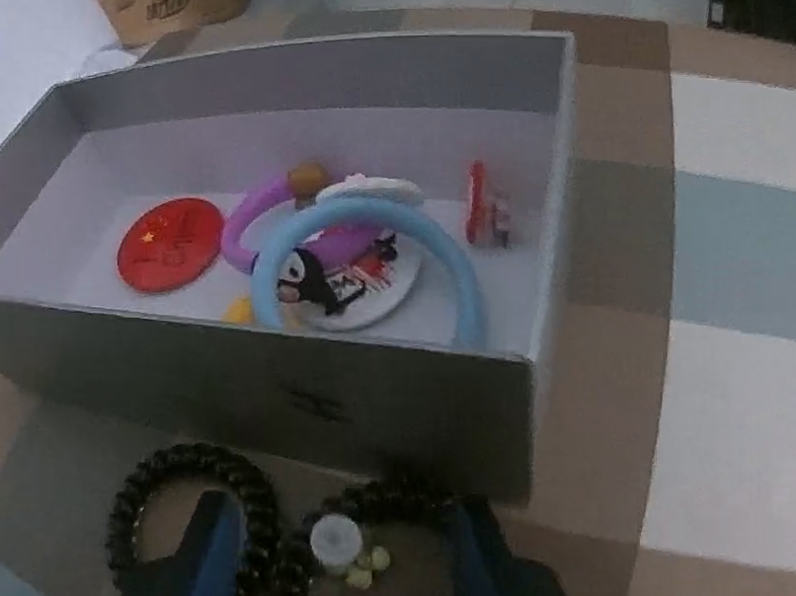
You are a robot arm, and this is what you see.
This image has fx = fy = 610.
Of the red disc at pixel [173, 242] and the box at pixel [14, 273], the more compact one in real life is the red disc.
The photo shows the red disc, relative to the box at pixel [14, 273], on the right.
